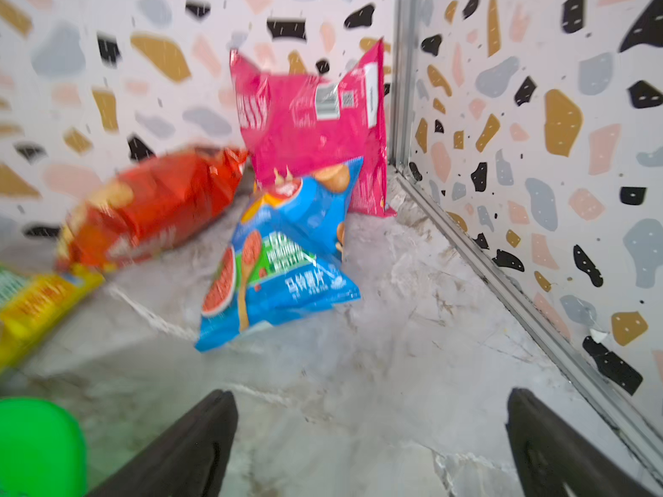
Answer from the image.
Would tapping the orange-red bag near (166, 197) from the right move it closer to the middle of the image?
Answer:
No
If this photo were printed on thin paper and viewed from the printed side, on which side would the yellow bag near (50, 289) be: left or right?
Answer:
Left
